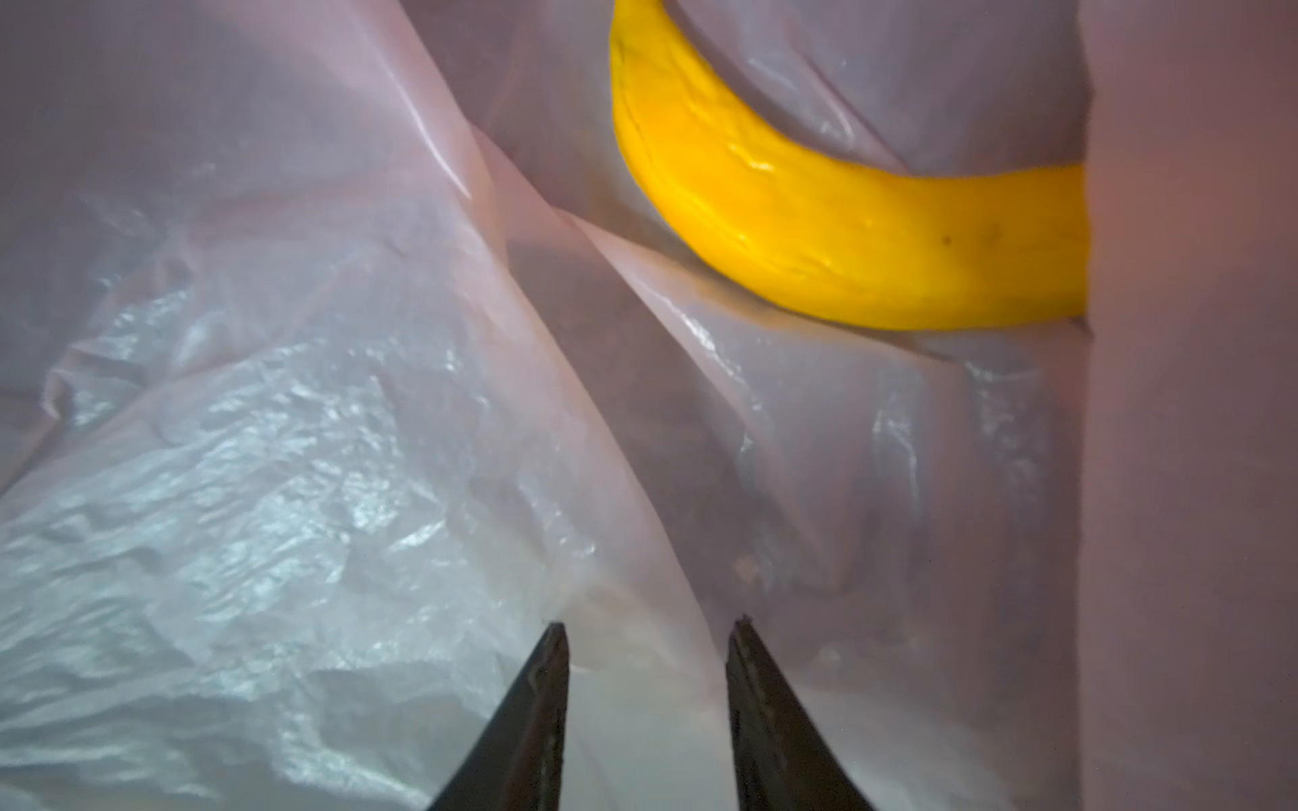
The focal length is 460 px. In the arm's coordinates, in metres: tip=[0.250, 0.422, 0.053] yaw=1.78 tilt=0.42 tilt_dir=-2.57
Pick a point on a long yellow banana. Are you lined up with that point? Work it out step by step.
Long yellow banana: at (862, 246)
Where the gripper would land: (654, 577)
Error right in the image ≈ 0.047 m
Error up in the image ≈ 0.080 m
Image right, in the arm's axes = (cos(yaw), sin(yaw)) = (cos(1.78), sin(1.78)) = (-0.208, 0.978)
Image up, in the arm's axes = (-sin(yaw), cos(yaw)) = (-0.978, -0.208)
Move = error right · image right + error up · image up = 0.047 · (-0.208, 0.978) + 0.080 · (-0.978, -0.208) = (-0.088, 0.029) m
Goal = tip + move = (0.250, 0.422) + (-0.088, 0.029) = (0.162, 0.451) m
Length of the move = √((-0.088)² + 0.029²) = 0.093 m
Lined up (within 0.02 m)? 0.093 ≥ 0.02, so no
